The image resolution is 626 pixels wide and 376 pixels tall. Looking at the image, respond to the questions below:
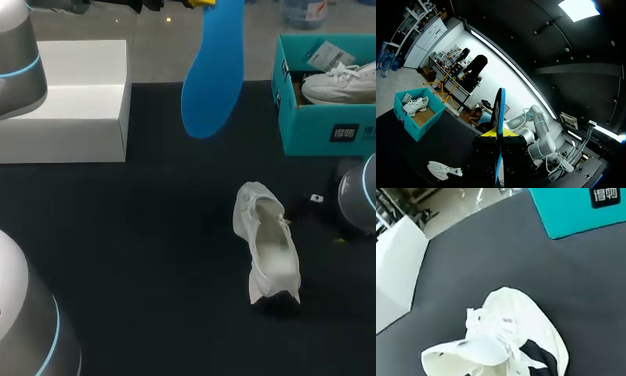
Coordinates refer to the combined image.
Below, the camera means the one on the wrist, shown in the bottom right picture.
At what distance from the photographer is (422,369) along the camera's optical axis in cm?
36.9

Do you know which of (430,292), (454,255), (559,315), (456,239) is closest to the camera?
(559,315)

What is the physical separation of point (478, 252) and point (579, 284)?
10.66 inches

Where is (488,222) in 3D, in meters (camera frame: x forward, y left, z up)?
(0.561, 0.042, 0.169)

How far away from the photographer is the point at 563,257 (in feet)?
1.16

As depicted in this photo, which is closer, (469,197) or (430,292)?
(430,292)

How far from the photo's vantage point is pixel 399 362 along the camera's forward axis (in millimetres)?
426

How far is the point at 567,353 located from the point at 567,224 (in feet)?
0.79

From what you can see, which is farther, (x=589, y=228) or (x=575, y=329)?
(x=589, y=228)

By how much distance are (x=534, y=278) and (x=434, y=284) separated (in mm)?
284

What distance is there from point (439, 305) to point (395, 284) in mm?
158

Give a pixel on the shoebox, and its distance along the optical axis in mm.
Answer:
(619,193), 299 mm

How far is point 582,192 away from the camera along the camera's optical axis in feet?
1.01

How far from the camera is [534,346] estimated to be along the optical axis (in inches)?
8.60

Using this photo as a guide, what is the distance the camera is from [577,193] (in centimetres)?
31.2

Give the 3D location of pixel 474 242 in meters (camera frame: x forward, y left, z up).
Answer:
(0.532, 0.074, 0.107)

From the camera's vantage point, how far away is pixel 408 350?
42.5 cm

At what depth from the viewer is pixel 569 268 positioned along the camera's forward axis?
0.33 m
